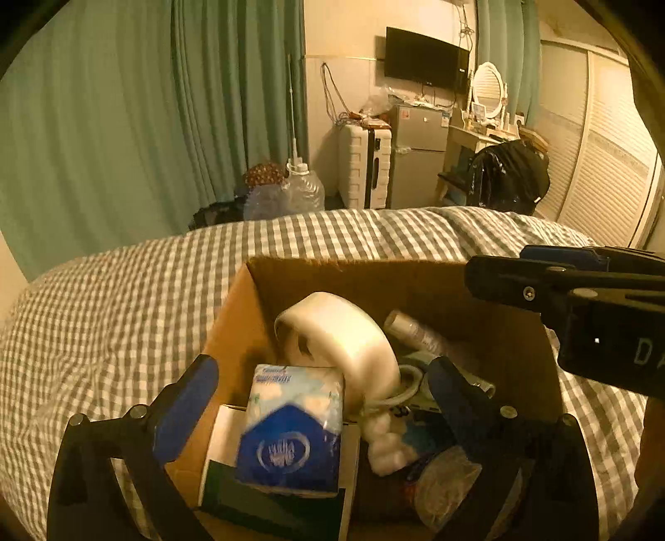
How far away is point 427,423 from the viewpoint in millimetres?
146

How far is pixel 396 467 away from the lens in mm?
134

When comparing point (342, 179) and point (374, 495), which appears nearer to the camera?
point (374, 495)

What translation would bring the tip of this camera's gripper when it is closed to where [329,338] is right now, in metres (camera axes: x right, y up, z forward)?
(0.004, 0.003, 0.017)

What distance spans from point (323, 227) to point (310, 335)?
9.31 inches

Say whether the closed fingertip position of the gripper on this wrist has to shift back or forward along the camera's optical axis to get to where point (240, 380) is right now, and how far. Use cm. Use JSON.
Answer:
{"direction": "forward", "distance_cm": 3.7}

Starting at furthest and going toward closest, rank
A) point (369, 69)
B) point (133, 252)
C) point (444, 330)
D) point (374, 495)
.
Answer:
point (369, 69) > point (133, 252) > point (444, 330) > point (374, 495)

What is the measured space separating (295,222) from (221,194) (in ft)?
6.09

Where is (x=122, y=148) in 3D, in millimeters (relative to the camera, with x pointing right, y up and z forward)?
(-892, 609, 755)

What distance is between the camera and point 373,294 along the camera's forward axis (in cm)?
19.1

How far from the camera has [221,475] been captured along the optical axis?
0.360 ft

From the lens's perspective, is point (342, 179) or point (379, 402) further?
point (342, 179)

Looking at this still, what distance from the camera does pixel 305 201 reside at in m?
1.36

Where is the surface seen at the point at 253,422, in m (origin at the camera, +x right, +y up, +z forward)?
(-0.036, -0.071, 0.116)

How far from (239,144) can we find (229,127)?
0.538 feet

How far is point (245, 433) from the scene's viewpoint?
0.11 meters

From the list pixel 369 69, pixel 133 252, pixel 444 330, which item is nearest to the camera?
pixel 444 330

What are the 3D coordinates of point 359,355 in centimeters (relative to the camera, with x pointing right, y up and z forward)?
(2.2, -4.1, 14.6)

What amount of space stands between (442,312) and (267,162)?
82.23 inches

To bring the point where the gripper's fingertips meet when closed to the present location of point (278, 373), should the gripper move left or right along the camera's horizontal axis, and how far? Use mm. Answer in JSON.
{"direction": "left", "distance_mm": 24}

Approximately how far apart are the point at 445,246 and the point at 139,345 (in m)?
0.41

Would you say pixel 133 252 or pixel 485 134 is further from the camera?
pixel 485 134

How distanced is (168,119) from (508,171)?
6.498 feet

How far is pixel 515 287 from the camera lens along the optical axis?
0.279 ft

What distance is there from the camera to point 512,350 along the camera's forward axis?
15.5cm

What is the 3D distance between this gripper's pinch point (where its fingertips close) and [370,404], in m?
0.06

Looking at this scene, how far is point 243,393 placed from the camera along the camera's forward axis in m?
0.17
